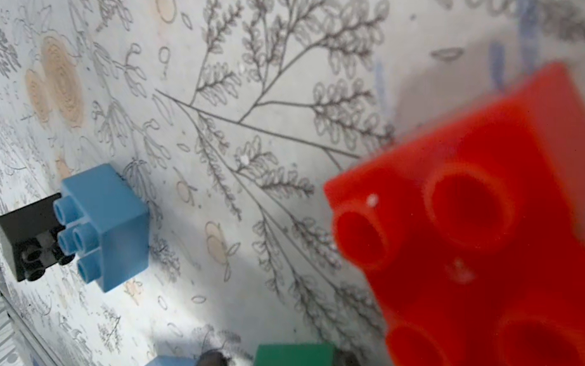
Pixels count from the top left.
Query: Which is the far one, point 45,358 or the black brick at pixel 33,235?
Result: Point 45,358.
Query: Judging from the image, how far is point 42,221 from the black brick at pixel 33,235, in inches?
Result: 0.4 in.
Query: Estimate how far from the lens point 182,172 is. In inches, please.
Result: 5.3 in.
